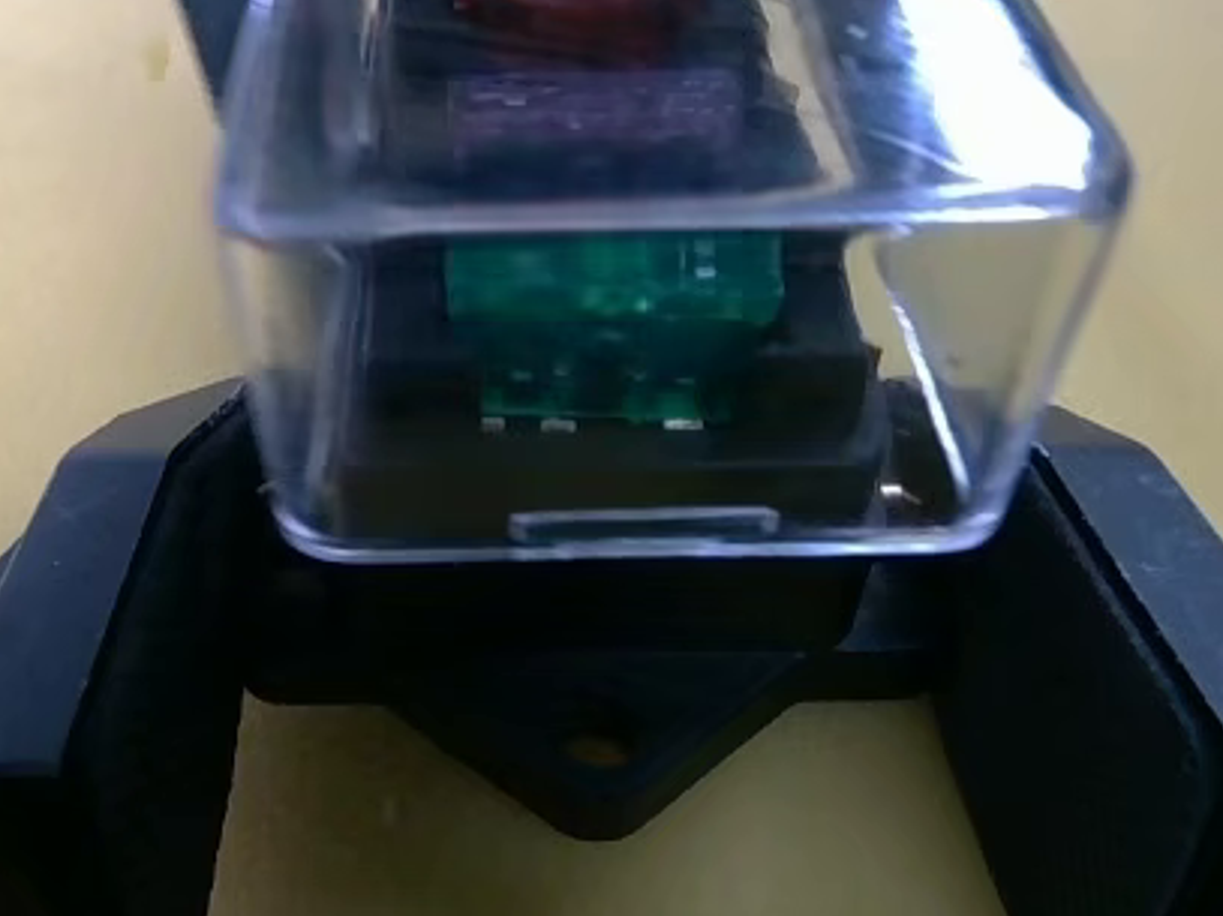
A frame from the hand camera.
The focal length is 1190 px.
* **point-to-point distance the red fuse at pixel column 611, row 4–the green fuse at pixel column 590, row 328:** 2.1 centimeters
* **the green fuse at pixel column 590, row 328 size along longest axis:** 1.7 centimeters
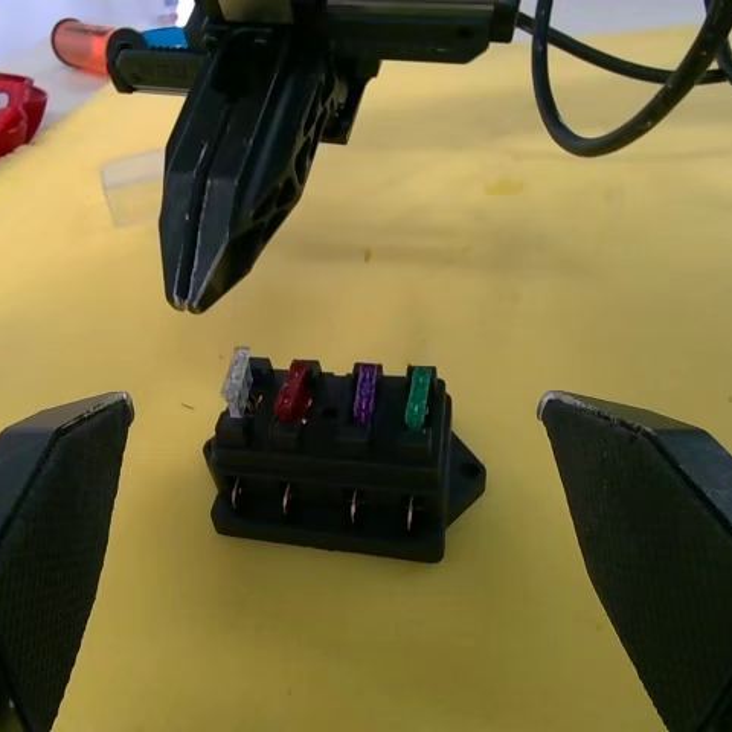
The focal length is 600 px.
* **point-to-point distance the black fuse box at pixel column 317, row 476–the green fuse at pixel column 417, row 410:** 3.1 centimeters
* **the black fuse box size along longest axis:** 7.7 centimeters
